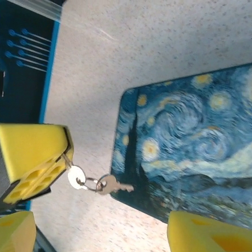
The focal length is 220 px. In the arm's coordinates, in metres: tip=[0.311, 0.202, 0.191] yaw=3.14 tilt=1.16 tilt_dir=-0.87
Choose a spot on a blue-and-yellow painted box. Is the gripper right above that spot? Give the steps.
Blue-and-yellow painted box: at (199, 154)
Where the gripper would land: (231, 216)
Error right in the picture ≈ -0.015 m
Error up in the picture ≈ 0.046 m
Picture right, in the arm's axes = (cos(yaw), sin(yaw)) = (cos(3.14), sin(3.14)) = (-1.000, 0.002)
Picture up, in the arm's axes = (-sin(yaw), cos(yaw)) = (-0.002, -1.000)
Move = error right · picture right + error up · picture up = -0.015 · (-1.000, 0.002) + 0.046 · (-0.002, -1.000) = (0.015, -0.046) m
Target = tip + move = (0.311, 0.202) + (0.015, -0.046) = (0.326, 0.156) m
Distance to move = √(0.015² + (-0.046)²) = 0.048 m
Lined up (within 0.02 m)? 0.048 ≥ 0.02, so no
